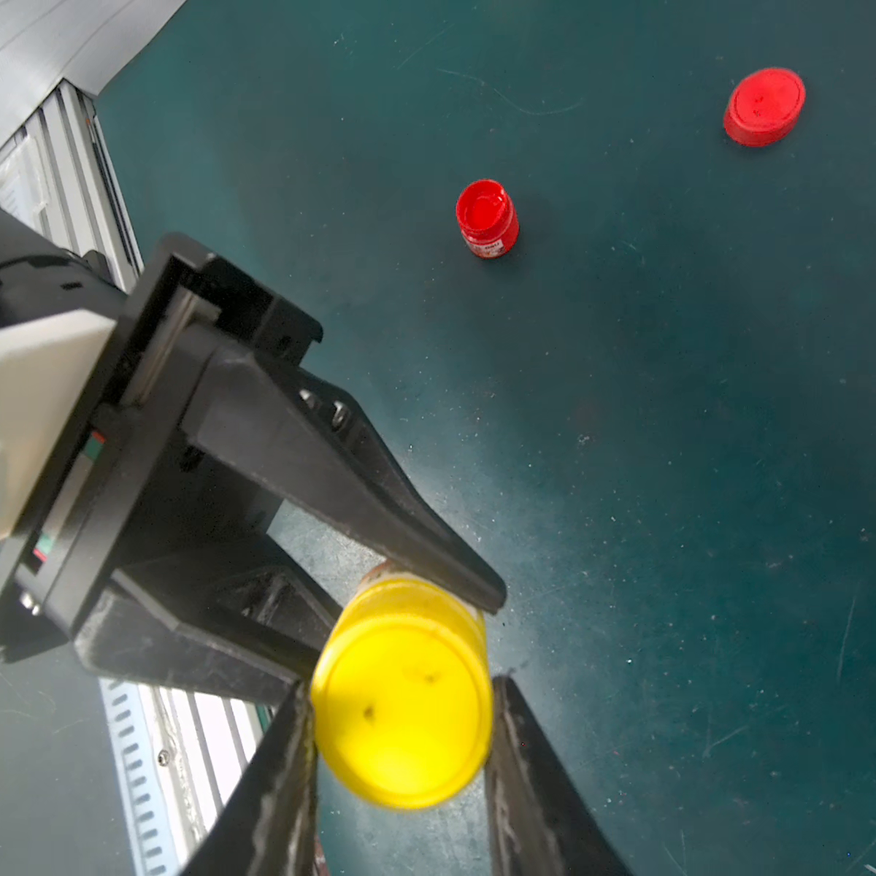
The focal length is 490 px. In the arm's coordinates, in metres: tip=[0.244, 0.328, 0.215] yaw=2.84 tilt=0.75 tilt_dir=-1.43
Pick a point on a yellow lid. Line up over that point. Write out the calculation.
Yellow lid: pixel (401, 721)
Where the gripper would land: (393, 708)
Error right in the picture ≈ 0.006 m
Error up in the picture ≈ 0.002 m
Picture right, in the arm's axes = (cos(yaw), sin(yaw)) = (cos(2.84), sin(2.84)) = (-0.955, 0.297)
Picture up, in the arm's axes = (-sin(yaw), cos(yaw)) = (-0.297, -0.955)
Move = error right × picture right + error up × picture up = 0.006 × (-0.955, 0.297) + 0.002 × (-0.297, -0.955) = (-0.006, 0.000) m
New position = tip + move = (0.244, 0.328) + (-0.006, 0.000) = (0.238, 0.328) m
Distance to move = √((-0.006)² + 0.000²) = 0.006 m
Already lined up (within 0.02 m)? 0.006 < 0.02, so yes
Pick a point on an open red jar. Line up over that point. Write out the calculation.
Open red jar: pixel (488, 218)
Where the gripper would land: (393, 708)
Error right in the picture ≈ -0.009 m, after correcting for the viewing angle (in raw pixels, the point is right of the landing spot)
Error up in the picture ≈ 0.204 m
Picture right, in the arm's axes = (cos(yaw), sin(yaw)) = (cos(2.84), sin(2.84)) = (-0.955, 0.297)
Picture up, in the arm's axes = (-sin(yaw), cos(yaw)) = (-0.297, -0.955)
Move = error right × picture right + error up × picture up = -0.009 × (-0.955, 0.297) + 0.204 × (-0.297, -0.955) = (-0.052, -0.197) m
New position = tip + move = (0.244, 0.328) + (-0.052, -0.197) = (0.192, 0.131) m
Distance to move = √((-0.052)² + (-0.197)²) = 0.204 m
Already lined up (within 0.02 m)? 0.204 ≥ 0.02, so no
